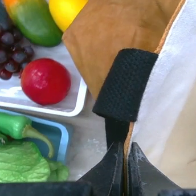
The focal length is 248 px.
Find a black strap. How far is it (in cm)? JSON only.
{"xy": [125, 82], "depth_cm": 12.4}
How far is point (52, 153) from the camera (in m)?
0.317
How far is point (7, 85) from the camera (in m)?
0.432
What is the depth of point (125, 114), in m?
0.122
